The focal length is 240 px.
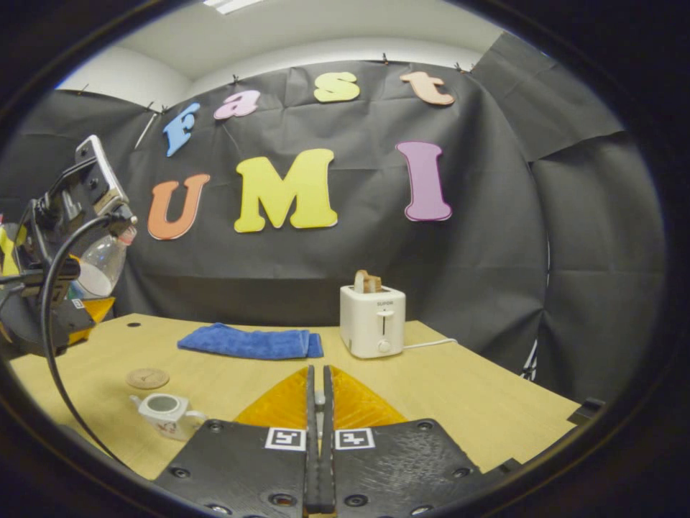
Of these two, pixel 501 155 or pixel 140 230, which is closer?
pixel 501 155

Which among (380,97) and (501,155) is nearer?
(501,155)

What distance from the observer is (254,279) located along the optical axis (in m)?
0.71

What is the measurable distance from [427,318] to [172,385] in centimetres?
76.0

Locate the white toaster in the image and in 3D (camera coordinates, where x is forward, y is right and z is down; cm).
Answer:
[372, 321], at (48.1, 6.2, 15.3)

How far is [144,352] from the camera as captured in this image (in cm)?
36.7

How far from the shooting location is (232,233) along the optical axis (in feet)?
2.42

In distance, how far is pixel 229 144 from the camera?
788mm

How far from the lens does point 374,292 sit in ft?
1.89

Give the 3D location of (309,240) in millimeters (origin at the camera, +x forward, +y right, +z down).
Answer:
(733, -113, -67)

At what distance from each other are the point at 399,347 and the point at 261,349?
33.1 cm

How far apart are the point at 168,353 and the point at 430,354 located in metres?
0.65

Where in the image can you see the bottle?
(102,262)

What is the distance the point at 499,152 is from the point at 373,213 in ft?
1.93

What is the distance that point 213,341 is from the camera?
491 mm

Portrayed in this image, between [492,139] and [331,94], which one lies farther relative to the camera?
[331,94]

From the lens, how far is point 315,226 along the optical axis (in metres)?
0.73

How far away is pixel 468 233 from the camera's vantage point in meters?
0.68

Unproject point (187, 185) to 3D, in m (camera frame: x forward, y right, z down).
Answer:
(0.778, -0.664, -0.369)

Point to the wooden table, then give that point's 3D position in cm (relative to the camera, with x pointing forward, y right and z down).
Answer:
[470,403], at (25.8, 20.9, 25.5)
